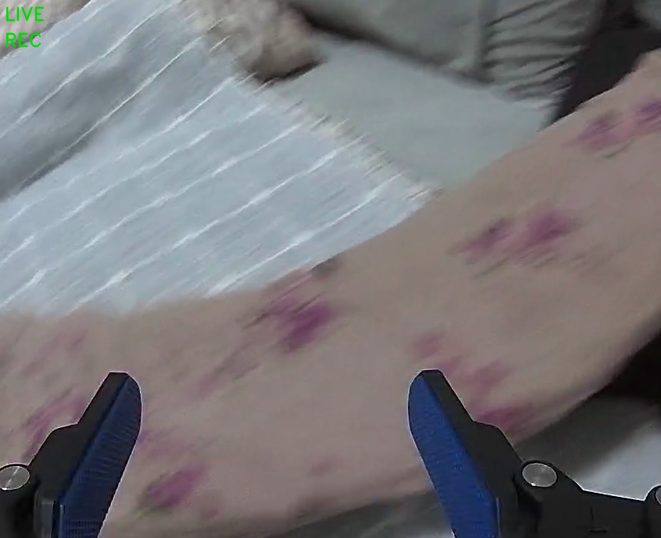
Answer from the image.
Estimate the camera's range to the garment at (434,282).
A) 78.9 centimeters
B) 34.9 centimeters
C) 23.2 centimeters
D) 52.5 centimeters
C
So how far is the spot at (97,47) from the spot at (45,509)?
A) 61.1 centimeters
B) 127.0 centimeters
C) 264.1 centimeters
A
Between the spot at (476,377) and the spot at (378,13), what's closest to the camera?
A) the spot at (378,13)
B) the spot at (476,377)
B
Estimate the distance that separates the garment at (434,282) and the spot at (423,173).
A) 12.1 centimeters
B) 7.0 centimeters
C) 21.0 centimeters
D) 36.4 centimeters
C
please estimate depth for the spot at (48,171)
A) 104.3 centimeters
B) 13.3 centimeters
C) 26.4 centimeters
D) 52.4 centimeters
D
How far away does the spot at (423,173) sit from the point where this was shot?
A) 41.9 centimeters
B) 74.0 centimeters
A
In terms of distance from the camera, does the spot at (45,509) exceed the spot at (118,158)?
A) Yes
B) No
B
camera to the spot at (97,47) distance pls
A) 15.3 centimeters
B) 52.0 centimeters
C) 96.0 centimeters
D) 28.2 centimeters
B
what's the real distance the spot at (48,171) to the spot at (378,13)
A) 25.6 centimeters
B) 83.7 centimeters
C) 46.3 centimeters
C
